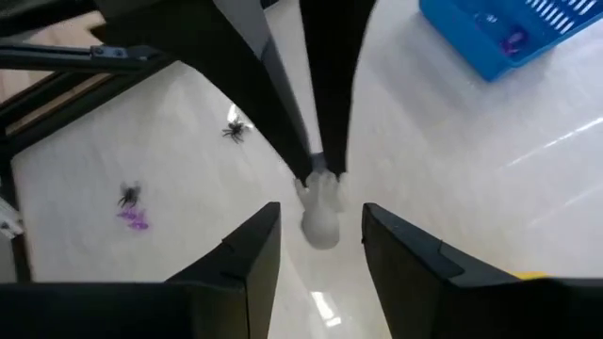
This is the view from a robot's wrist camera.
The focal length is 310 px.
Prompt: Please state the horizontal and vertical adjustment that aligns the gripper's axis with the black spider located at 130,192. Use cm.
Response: left by 20.3, down by 9.1

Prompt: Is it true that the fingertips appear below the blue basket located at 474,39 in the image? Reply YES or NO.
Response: YES

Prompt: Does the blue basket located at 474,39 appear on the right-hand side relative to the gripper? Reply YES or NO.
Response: YES

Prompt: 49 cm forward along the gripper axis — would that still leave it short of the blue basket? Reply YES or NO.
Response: NO

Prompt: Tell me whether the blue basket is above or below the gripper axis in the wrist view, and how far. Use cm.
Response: up by 7.0

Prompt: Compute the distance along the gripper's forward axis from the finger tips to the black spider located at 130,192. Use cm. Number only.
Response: 21.8

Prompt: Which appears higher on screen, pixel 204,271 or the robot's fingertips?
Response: the robot's fingertips

